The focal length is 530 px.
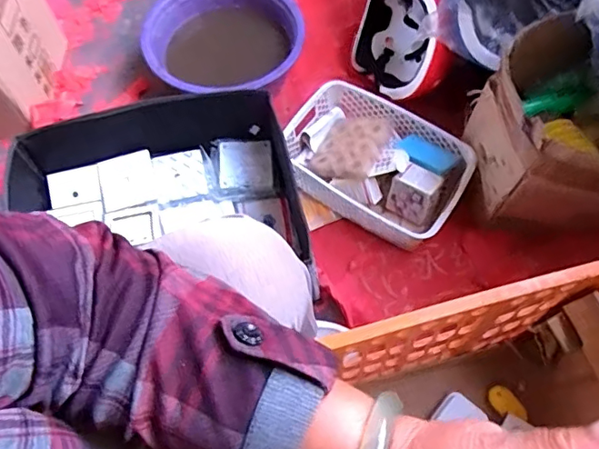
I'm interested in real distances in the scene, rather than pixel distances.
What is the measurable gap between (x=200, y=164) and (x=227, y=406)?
66.5 centimetres

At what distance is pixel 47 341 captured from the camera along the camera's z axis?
25.7cm

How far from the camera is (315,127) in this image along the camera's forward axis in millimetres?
926

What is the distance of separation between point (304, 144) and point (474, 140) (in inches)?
11.27

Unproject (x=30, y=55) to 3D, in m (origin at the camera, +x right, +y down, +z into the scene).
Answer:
(-0.505, -0.316, 0.998)

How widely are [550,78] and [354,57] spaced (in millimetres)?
372

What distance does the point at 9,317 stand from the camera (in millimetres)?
241

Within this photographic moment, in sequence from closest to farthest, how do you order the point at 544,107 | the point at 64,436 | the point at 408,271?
the point at 64,436
the point at 544,107
the point at 408,271

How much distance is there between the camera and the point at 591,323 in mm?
585

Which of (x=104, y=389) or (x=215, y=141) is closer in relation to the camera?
(x=104, y=389)

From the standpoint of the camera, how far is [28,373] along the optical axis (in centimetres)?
25.5

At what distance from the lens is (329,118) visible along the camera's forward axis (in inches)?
37.19

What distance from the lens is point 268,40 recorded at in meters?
1.073

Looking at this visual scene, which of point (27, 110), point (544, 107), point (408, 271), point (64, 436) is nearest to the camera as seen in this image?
point (64, 436)

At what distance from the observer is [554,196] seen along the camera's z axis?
2.416ft

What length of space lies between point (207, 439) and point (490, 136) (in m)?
0.687

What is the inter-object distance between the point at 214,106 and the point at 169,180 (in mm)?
162

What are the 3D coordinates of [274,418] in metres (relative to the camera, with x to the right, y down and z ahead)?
(-0.013, 0.100, 0.271)

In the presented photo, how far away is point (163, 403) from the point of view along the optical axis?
28.2 cm

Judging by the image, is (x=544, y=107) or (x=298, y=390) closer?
(x=298, y=390)

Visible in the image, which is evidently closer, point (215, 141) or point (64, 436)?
point (64, 436)

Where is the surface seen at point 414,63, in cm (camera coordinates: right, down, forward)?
(21.9, -30.9, 102.4)

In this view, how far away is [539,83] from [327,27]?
489 mm
